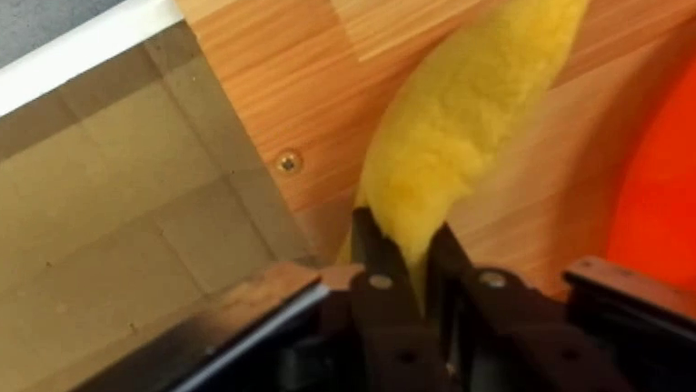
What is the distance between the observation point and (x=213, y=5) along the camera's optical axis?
0.18m

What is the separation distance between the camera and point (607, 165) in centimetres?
20.8

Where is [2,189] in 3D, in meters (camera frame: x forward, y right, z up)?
(0.282, -0.152, 0.003)

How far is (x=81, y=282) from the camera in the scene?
0.30 meters

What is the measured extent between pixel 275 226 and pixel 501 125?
0.16m

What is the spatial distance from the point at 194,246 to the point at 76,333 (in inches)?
2.93

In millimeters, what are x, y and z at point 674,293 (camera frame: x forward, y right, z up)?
(133, 62, -18)

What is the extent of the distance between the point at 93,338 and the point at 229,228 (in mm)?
89

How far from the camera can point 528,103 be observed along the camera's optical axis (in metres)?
0.16

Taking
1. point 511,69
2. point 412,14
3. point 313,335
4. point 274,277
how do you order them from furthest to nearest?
point 412,14
point 511,69
point 274,277
point 313,335

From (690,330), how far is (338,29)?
113 millimetres

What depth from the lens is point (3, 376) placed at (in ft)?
1.04

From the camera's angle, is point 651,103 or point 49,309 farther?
point 49,309

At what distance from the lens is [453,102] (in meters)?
0.16

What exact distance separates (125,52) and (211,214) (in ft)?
0.34

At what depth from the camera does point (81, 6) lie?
74.2cm

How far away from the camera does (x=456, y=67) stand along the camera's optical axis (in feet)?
0.53

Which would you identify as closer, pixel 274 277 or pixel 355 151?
pixel 274 277

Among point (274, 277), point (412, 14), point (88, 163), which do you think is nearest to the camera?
point (274, 277)

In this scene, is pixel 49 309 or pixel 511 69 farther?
pixel 49 309

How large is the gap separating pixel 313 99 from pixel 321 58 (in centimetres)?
1.2

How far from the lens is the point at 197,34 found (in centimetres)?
18.2

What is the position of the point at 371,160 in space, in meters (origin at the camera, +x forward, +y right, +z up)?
(0.170, 0.006, 0.009)
